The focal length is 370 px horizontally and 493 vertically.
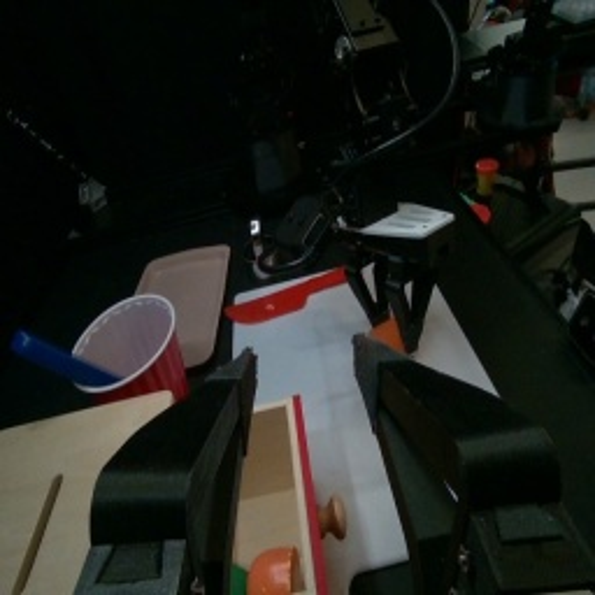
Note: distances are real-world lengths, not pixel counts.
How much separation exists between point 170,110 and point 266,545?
29.26 inches

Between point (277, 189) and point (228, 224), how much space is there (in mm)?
106

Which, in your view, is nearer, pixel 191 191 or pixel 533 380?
pixel 533 380

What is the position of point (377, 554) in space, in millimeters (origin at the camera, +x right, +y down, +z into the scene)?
(64, 155, 295)

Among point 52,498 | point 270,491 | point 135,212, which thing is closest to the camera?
point 52,498

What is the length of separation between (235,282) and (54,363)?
0.309 meters

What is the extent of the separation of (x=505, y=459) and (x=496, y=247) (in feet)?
1.715

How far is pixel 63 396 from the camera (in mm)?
481

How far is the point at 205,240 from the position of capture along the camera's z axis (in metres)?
0.673

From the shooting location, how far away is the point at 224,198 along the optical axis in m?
0.752

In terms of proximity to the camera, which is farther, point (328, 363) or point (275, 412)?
point (328, 363)

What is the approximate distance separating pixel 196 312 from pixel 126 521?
486mm

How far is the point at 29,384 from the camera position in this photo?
1.659 ft

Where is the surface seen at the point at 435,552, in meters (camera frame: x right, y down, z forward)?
(0.038, 0.052, 0.099)

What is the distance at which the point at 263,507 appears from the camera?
320 millimetres

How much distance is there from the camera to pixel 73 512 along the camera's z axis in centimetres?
23.5

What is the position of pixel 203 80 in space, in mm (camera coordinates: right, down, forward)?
(-208, -363, 792)

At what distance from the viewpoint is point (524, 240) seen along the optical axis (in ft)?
2.571

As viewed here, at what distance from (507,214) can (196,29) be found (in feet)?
2.484

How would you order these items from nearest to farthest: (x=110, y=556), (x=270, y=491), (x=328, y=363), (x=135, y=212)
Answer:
(x=110, y=556) < (x=270, y=491) < (x=328, y=363) < (x=135, y=212)

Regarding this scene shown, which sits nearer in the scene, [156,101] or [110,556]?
[110,556]

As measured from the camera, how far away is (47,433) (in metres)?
0.277

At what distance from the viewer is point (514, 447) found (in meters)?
0.073
